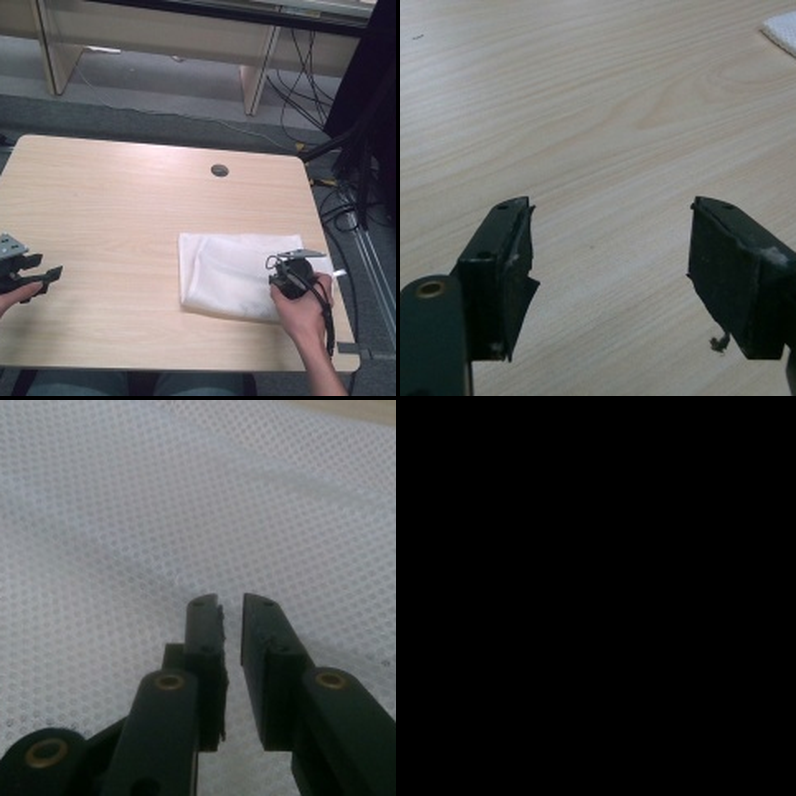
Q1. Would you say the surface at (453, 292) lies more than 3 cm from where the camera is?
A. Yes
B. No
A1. A.

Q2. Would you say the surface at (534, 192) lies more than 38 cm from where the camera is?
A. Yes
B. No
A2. B.

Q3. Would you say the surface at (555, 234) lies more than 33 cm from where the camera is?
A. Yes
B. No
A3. B.

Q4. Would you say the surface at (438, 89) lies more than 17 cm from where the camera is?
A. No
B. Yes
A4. B.

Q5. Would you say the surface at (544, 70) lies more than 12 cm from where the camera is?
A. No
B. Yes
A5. B.

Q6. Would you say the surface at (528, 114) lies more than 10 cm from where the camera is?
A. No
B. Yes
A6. B.

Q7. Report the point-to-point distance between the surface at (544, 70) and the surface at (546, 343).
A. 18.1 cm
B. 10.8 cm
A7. A.

